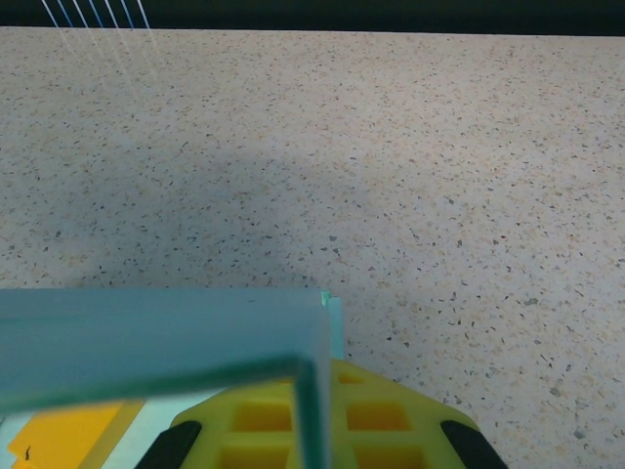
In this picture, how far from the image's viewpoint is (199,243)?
0.226m

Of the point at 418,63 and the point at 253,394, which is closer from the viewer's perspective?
the point at 253,394

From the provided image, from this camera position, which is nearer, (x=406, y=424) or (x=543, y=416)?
(x=406, y=424)

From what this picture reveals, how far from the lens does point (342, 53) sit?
13.77 inches

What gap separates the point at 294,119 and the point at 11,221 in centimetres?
20.3

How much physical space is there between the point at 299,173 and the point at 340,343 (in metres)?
0.122

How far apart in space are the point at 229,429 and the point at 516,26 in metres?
0.450

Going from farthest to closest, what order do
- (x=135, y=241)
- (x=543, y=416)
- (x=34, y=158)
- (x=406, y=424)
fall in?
(x=34, y=158), (x=135, y=241), (x=543, y=416), (x=406, y=424)

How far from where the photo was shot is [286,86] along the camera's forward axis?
0.321 m

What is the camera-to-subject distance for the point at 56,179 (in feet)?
0.871

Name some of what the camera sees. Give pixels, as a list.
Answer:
- raised teal wall (315, 391)

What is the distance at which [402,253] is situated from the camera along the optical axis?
0.215 metres

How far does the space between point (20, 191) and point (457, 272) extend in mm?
289

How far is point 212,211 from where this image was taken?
0.240 m

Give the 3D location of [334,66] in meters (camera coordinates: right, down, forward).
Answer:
(0.018, -0.151, 0.336)

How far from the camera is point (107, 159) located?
27.5 centimetres

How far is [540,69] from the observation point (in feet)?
1.047

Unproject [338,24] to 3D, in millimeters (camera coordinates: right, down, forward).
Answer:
(26, -223, 397)
